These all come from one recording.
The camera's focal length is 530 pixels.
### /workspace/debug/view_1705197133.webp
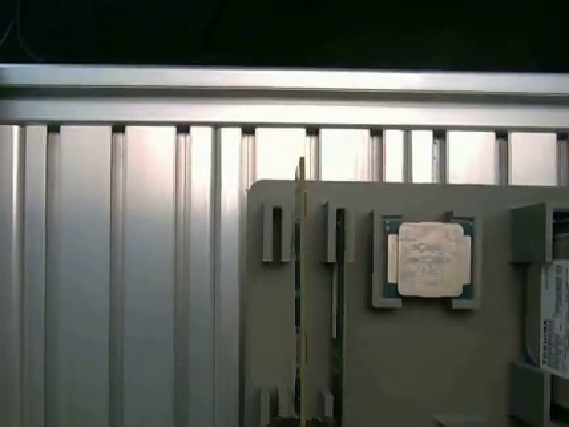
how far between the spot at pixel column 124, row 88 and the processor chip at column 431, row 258 21.2 centimeters
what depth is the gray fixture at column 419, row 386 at 31.0 centimeters
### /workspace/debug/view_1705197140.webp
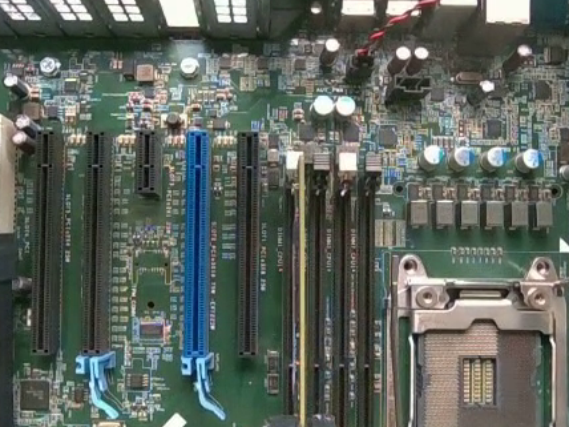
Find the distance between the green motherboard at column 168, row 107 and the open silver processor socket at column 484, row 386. 17.5 centimeters
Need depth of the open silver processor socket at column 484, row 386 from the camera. 21.1 centimeters
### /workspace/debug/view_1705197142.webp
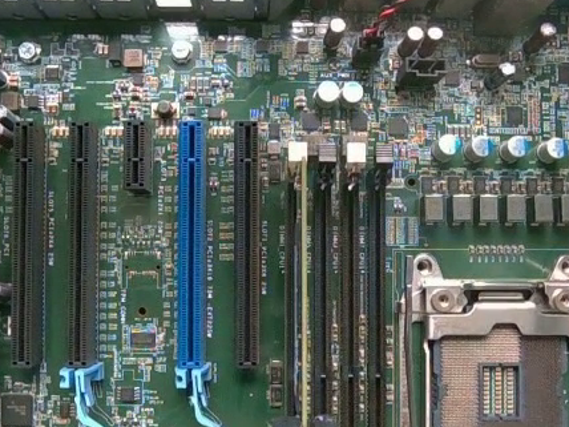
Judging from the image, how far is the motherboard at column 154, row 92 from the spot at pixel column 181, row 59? 1.6 centimeters
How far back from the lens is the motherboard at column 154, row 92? 20.5 centimeters
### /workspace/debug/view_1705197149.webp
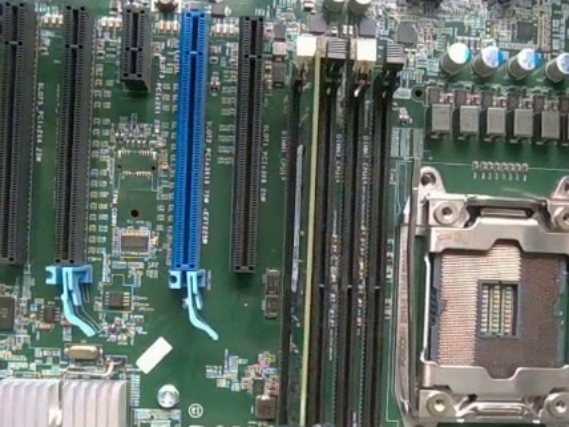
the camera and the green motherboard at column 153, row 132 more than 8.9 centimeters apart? yes
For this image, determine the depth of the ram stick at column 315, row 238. 19.1 centimeters
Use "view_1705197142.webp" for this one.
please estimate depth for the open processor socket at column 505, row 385 19.5 centimeters
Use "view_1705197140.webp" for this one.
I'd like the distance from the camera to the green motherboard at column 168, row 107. 22.2 centimeters
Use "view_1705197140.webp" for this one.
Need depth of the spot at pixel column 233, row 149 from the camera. 22.1 centimeters
